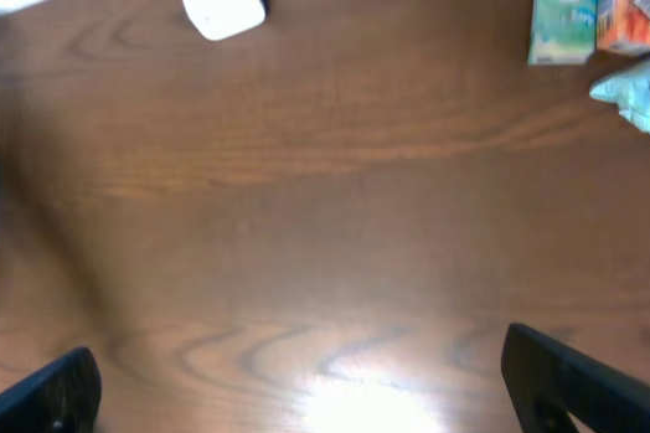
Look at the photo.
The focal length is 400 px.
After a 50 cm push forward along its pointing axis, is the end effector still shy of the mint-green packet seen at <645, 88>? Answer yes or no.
no
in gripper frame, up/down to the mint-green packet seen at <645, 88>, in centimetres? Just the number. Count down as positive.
-3.1
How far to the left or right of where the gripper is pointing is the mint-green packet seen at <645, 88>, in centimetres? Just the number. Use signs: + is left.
-31.6
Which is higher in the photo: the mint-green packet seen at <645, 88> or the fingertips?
the mint-green packet seen at <645, 88>
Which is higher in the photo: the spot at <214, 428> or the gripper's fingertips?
the gripper's fingertips
